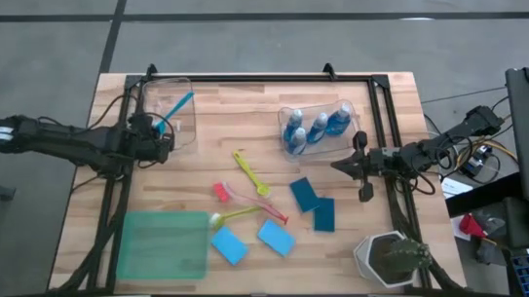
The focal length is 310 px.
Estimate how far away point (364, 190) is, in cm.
79.3
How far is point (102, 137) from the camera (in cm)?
75.8
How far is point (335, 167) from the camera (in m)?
0.85
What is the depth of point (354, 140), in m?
0.91
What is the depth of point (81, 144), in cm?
75.3
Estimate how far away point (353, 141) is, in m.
0.91
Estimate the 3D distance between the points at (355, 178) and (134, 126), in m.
0.63
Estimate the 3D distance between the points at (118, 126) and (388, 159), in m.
0.78
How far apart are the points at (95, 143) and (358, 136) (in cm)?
68.2
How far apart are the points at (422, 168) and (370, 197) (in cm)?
15.9
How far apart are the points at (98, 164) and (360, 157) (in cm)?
73.8
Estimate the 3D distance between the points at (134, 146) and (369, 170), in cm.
61.8
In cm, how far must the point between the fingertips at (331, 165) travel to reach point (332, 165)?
0.6
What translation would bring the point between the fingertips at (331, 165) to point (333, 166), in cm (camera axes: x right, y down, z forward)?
0.3, 0.2, -0.7
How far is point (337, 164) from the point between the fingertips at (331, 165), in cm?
1.6
